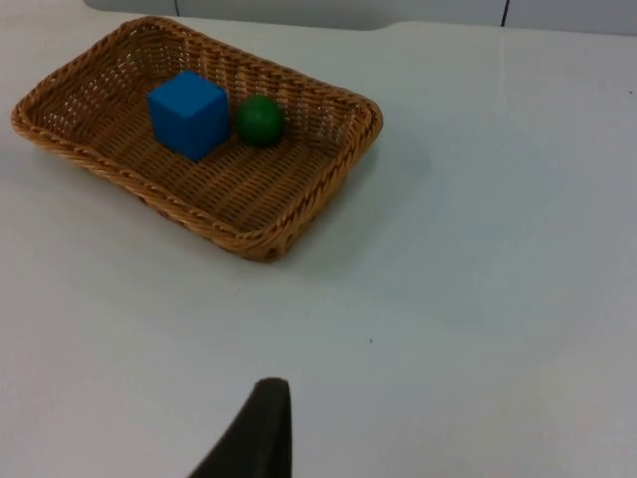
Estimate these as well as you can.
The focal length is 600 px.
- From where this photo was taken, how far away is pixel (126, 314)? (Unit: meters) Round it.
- I'd estimate 0.47m.
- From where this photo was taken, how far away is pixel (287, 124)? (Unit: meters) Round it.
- I'd estimate 0.58m.
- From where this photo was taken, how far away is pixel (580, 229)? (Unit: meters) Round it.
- I'd estimate 0.52m.
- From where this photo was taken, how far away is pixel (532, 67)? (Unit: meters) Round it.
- I'd estimate 0.68m.
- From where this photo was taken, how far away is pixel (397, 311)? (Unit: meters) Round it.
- I'd estimate 0.47m.
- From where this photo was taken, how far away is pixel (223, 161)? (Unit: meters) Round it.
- I'd estimate 0.56m.
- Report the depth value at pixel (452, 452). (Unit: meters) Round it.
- Depth: 0.39m.
